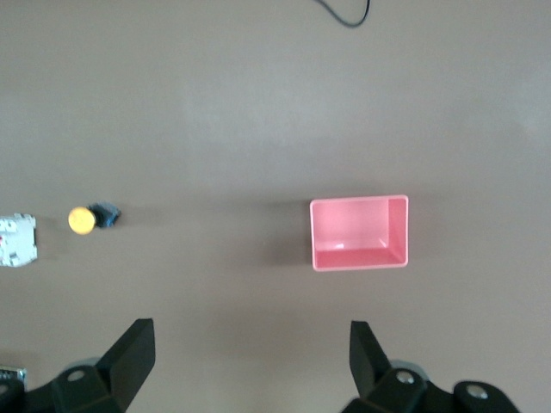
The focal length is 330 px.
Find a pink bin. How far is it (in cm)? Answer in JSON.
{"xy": [358, 232], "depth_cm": 56.2}
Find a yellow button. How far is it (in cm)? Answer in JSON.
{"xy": [81, 217], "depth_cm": 48.9}
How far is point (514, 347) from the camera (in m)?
0.59
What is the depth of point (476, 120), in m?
0.53
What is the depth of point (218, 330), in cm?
60.2
